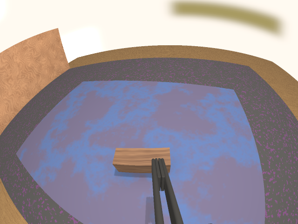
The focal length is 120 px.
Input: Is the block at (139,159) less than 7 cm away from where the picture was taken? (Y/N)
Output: N
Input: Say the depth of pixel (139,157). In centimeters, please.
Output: 17.4 cm
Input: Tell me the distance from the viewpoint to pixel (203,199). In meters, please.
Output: 0.137 m
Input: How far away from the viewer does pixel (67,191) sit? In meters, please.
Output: 0.155 m
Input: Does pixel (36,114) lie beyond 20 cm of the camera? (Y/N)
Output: Y
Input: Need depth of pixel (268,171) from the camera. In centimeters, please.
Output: 13.5 cm
